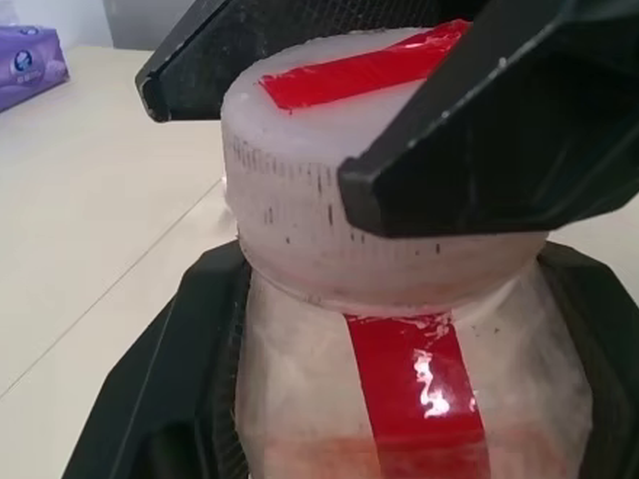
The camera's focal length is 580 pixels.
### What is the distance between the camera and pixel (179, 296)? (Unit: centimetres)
7.4

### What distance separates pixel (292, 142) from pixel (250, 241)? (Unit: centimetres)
1.5

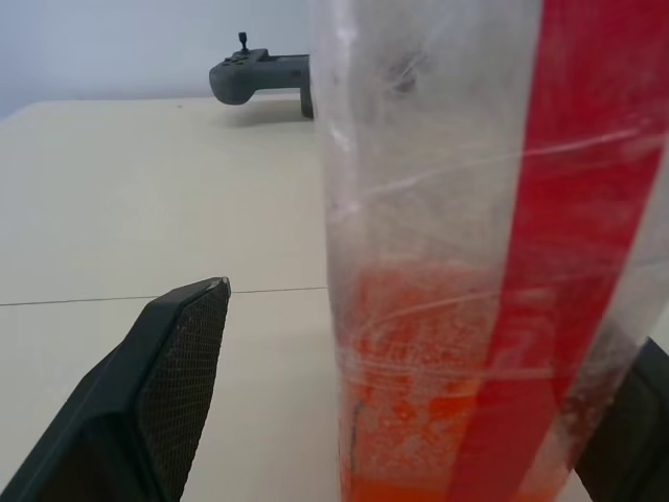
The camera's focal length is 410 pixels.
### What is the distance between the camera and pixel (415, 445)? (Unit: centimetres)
6.7

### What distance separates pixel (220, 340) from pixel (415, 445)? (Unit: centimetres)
4.7

